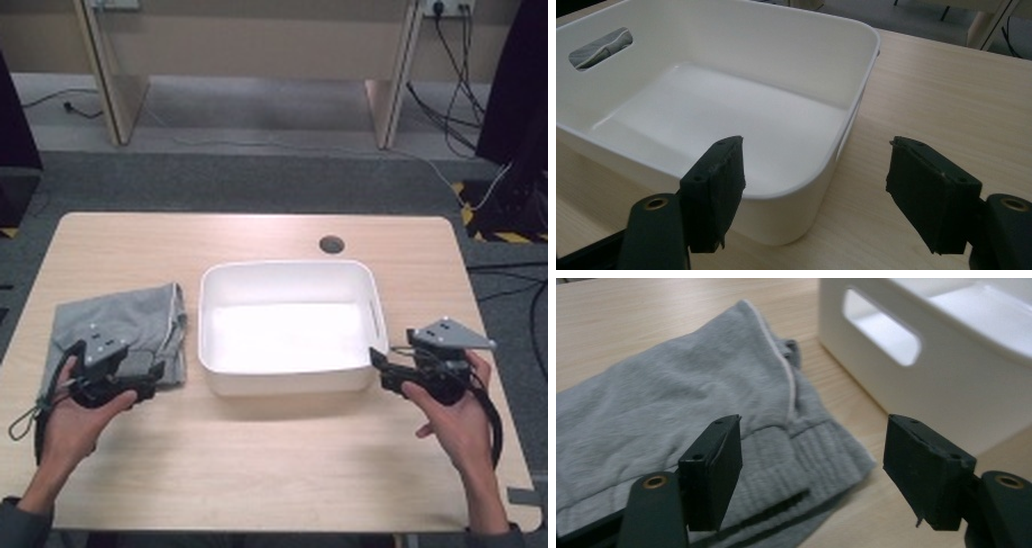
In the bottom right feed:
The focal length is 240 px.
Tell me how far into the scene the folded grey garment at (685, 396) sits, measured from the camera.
185 millimetres.

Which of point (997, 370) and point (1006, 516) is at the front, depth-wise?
Point (1006, 516).

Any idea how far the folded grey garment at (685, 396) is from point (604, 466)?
67 millimetres.

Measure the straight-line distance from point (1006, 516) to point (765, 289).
331 millimetres.

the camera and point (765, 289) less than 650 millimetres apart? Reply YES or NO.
YES.

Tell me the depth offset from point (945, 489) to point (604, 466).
81 millimetres.

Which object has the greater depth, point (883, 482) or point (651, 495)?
Point (883, 482).

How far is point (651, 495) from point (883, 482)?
143 millimetres.

